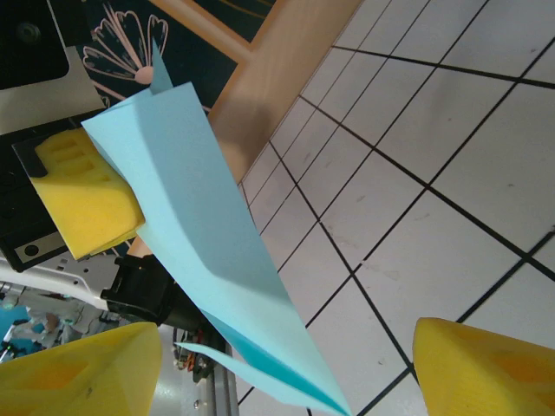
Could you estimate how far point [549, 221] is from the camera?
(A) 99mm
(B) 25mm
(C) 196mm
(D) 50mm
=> (C)
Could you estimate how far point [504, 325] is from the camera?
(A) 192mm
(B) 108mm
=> (A)
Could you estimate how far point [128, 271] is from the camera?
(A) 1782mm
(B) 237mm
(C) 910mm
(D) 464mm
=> (D)
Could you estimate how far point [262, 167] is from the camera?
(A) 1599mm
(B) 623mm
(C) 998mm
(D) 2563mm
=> (B)
